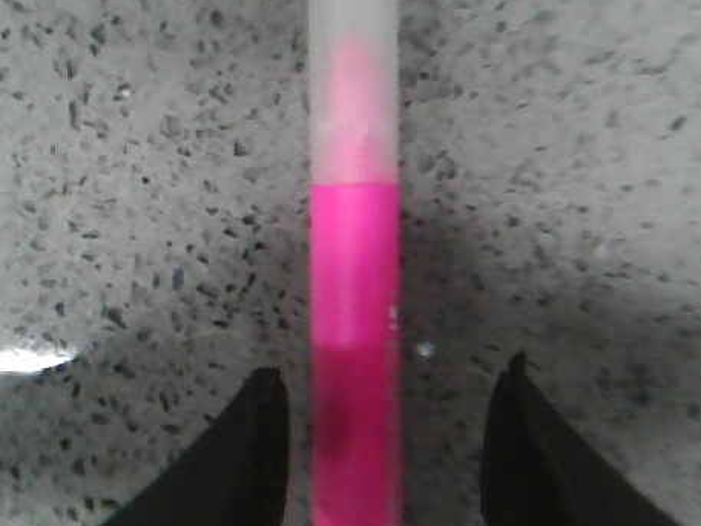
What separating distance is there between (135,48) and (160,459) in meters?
0.072

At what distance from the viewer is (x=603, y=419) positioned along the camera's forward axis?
14.6 cm

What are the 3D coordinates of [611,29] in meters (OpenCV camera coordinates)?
(0.049, -0.044, 0.139)

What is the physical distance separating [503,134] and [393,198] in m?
0.031

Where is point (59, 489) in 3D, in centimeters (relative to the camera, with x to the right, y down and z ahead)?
(-5.0, 3.9, 13.7)

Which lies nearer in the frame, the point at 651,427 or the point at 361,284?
the point at 361,284

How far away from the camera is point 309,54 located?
12.2cm

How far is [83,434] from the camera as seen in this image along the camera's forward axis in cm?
13.7

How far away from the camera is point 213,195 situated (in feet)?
0.442

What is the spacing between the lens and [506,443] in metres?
0.104

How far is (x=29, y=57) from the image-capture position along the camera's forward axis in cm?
13.0

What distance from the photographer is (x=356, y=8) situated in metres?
0.116

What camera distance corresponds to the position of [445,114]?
13.8 centimetres

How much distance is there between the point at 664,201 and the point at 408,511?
76 millimetres

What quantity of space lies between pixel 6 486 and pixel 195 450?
65 mm

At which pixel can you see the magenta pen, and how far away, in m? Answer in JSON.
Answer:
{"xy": [355, 335], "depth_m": 0.118}

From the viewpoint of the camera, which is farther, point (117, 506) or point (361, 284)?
point (117, 506)
